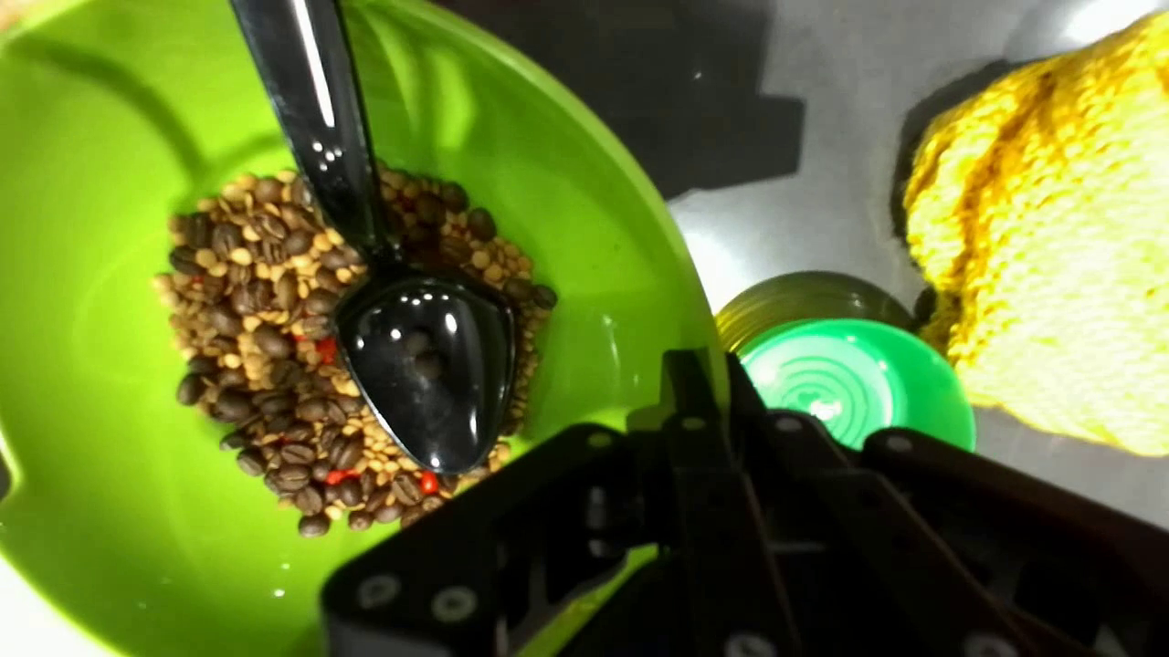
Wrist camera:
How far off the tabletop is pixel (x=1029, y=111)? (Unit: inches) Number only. 1.2
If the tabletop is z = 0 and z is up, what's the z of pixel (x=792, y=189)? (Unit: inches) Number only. 0.0
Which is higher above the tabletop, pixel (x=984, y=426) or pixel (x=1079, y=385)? pixel (x=1079, y=385)
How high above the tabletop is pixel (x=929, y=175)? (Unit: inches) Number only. 1.0
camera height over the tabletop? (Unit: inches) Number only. 12.9
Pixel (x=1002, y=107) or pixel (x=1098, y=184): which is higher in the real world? pixel (x=1098, y=184)
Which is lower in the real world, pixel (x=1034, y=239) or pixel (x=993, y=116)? pixel (x=993, y=116)
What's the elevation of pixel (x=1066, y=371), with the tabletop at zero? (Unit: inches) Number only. 1.9
